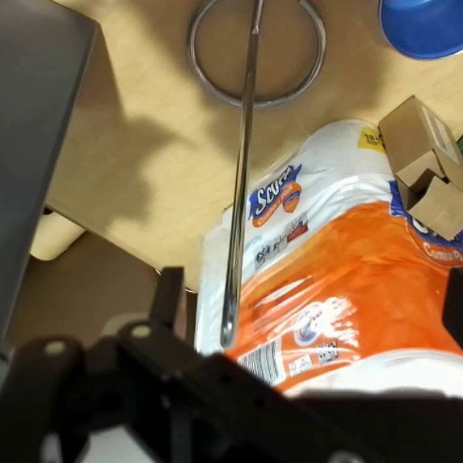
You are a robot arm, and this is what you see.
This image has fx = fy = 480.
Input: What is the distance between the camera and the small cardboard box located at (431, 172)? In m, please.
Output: about 0.470 metres
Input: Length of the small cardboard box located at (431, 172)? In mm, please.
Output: about 151 millimetres
